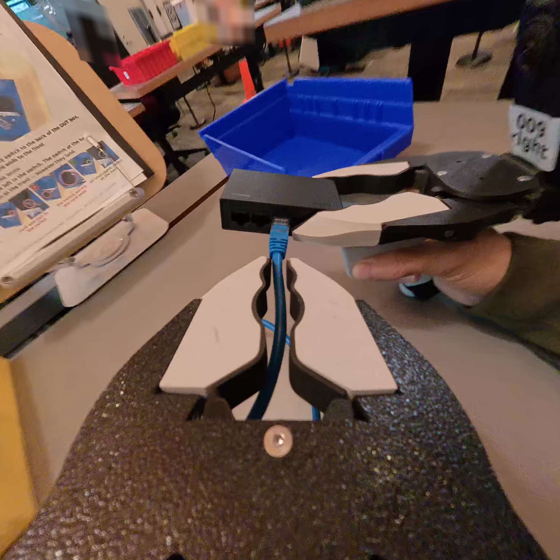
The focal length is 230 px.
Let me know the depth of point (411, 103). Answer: Close to 0.309 metres.
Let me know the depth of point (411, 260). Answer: Close to 0.160 metres.
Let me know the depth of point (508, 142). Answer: Close to 0.326 metres.
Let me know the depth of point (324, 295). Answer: Close to 0.096 metres.
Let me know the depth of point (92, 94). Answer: Close to 0.331 metres.
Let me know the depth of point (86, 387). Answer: Close to 0.296 metres.
